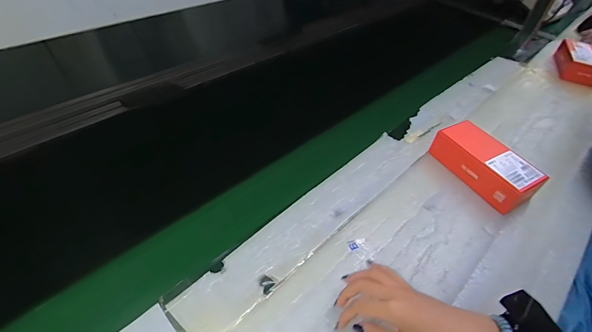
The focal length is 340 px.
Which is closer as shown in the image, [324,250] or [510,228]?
[324,250]

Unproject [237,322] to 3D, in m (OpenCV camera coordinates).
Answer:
(-0.073, 0.196, 0.424)

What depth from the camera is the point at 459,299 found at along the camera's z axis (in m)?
0.489

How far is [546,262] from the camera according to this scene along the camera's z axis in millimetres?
563

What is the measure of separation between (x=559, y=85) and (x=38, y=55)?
174.2 cm

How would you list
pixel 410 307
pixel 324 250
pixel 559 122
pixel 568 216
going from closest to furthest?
pixel 410 307 < pixel 324 250 < pixel 568 216 < pixel 559 122

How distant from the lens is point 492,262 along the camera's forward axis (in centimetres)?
55.1

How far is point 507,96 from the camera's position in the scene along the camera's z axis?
96.6cm

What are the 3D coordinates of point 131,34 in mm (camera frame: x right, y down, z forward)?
(-615, -492, 1269)

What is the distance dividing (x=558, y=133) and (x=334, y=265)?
879mm

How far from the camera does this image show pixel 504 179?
1.986 ft

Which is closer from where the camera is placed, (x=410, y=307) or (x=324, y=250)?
(x=410, y=307)

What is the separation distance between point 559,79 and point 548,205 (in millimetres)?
780

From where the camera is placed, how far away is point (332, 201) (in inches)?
22.88

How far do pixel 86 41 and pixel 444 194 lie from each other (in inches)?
49.30

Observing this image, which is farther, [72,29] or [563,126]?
[563,126]

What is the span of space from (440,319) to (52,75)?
4.427 ft

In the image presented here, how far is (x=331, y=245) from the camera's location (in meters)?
0.524

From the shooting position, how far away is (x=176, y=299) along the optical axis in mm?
437

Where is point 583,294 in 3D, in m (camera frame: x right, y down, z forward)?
(0.621, 0.277, 0.734)

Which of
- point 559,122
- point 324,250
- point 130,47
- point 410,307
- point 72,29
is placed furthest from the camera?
point 130,47

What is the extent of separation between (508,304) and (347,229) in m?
0.235

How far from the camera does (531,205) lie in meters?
0.648
